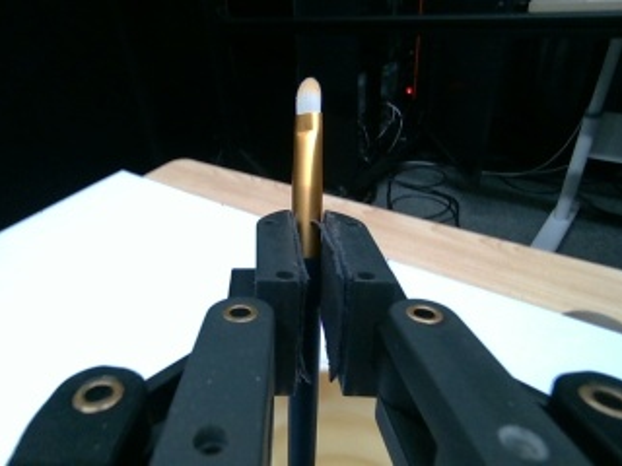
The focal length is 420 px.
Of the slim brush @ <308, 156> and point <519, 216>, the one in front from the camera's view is the slim brush @ <308, 156>.
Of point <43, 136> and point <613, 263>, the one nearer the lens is point <43, 136>.
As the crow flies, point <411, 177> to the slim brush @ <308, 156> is 1.87 metres.
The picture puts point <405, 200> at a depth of 1.76 metres.
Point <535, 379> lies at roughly 0.26 metres from the camera.
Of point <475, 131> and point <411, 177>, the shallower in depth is point <475, 131>.
